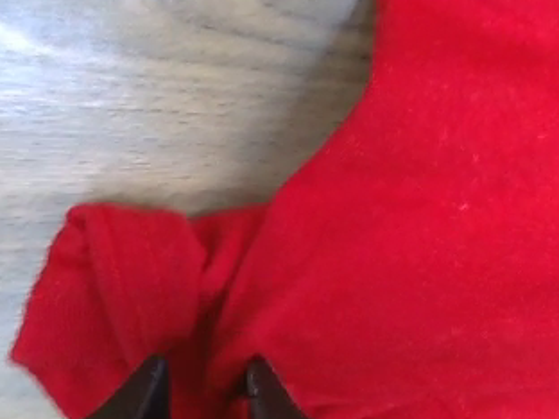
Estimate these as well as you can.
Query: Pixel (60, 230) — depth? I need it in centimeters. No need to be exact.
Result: 15 centimeters
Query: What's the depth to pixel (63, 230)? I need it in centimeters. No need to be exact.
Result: 15 centimeters
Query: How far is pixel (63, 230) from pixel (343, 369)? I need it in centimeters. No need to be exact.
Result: 7 centimeters
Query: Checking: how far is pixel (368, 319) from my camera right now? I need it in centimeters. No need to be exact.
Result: 15 centimeters
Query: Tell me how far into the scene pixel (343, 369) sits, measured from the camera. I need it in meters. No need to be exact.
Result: 0.16 meters
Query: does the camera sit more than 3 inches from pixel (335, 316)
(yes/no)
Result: yes
